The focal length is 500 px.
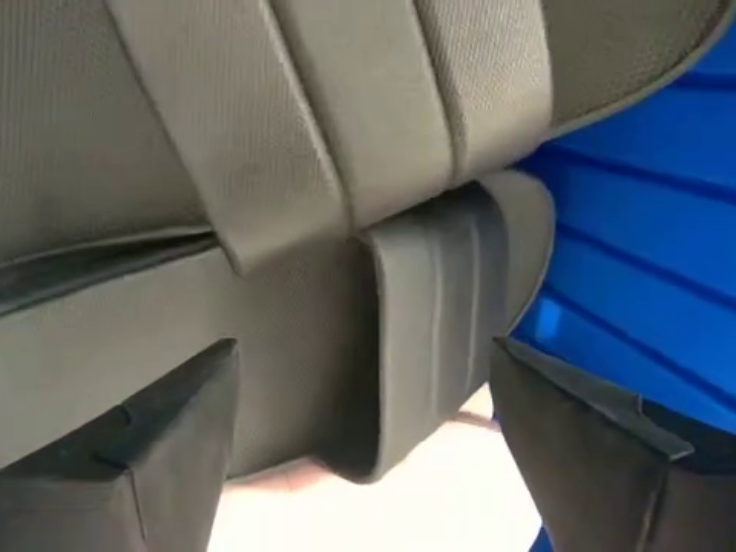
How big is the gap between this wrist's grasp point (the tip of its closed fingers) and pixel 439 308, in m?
0.040

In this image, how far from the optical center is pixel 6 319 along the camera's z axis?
11.8 cm

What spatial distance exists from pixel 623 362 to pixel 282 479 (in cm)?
14.0

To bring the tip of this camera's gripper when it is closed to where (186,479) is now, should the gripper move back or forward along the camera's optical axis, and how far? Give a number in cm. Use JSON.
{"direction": "back", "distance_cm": 3.9}

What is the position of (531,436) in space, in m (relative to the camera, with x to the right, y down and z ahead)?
(0.029, 0.029, 0.093)

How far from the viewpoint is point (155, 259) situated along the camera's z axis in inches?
5.17

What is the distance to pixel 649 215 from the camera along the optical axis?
0.184 m

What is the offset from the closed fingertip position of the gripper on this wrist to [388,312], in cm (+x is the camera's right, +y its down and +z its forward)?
(0.3, -0.9, 2.0)

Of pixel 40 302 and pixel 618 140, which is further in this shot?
pixel 618 140

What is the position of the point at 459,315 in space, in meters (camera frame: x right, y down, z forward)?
(0.027, 0.012, 0.153)

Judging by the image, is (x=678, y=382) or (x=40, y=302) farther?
(x=678, y=382)

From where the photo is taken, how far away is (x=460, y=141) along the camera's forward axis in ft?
0.394

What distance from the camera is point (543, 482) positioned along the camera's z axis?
90mm

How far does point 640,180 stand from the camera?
0.185 m

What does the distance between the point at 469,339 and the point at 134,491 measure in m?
0.122

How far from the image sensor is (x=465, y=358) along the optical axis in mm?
163

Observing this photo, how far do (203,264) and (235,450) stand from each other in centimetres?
6.6

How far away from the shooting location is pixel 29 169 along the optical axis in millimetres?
119

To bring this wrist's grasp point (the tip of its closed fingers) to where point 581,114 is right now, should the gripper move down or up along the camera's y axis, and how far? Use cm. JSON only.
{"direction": "up", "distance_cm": 6.3}

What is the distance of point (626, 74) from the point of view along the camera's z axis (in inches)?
5.60

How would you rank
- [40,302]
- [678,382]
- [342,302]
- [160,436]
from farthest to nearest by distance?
[678,382]
[342,302]
[40,302]
[160,436]

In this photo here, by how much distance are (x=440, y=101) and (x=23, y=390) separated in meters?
0.128

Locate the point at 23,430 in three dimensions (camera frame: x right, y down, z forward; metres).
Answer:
(-0.092, 0.041, 0.126)

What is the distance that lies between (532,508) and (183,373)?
16.8 centimetres

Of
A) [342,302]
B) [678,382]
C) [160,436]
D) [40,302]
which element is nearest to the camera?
[160,436]

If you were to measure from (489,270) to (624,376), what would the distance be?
0.090 metres

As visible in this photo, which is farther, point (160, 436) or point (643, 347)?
point (643, 347)
